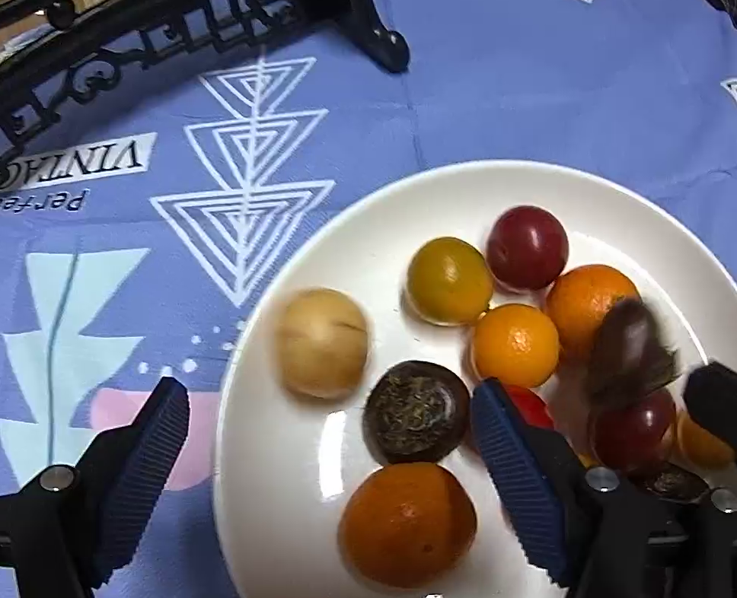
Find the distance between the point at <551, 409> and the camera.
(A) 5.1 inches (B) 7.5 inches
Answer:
(B) 7.5 inches
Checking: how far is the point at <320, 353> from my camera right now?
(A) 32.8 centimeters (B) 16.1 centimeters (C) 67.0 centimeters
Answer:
(B) 16.1 centimeters
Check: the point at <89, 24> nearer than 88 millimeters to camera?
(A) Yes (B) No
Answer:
(B) No
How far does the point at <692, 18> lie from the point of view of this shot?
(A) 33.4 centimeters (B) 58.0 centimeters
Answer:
(A) 33.4 centimeters
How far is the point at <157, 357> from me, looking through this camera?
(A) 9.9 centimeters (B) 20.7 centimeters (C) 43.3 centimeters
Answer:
(B) 20.7 centimeters
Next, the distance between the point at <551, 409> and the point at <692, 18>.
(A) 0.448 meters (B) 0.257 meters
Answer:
(A) 0.448 meters
